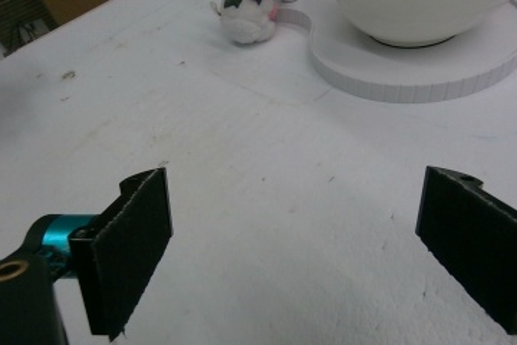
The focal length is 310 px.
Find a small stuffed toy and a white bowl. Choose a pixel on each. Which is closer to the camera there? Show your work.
Small stuffed toy: at (247, 16), depth: about 29.6 cm
White bowl: at (405, 23), depth: about 21.3 cm
Comparison: 21.3 < 29.6
Answer: white bowl
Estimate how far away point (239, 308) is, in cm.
15.5
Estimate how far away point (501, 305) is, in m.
0.070
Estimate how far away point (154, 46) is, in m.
0.374
